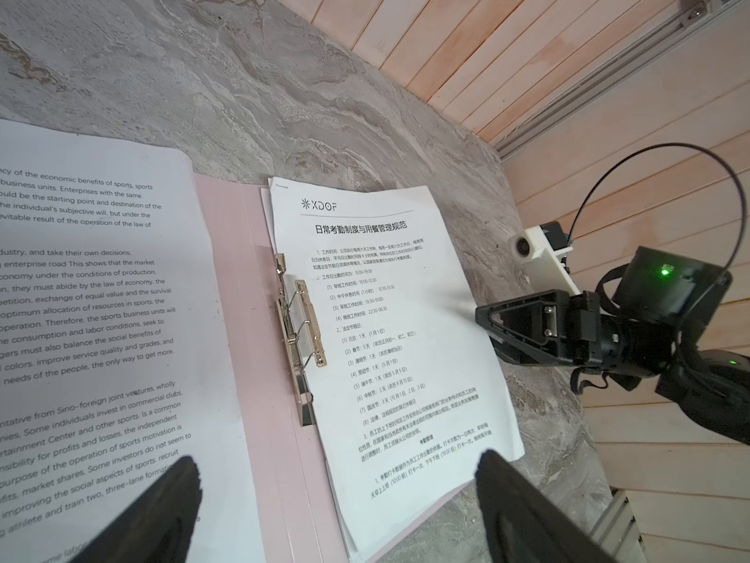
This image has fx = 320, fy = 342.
Lateral shift needed to align the end effector with the pink cover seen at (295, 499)? Round it. Answer: Left: 3 centimeters.
Looking through the gripper camera, what's the vertical distance between the gripper's aim line and the pink cover? Round it. Answer: Down: 14 centimeters.
Estimate how much forward motion is left before the fingertips come level with the pink cover. Round it. Answer: ~8 centimeters.
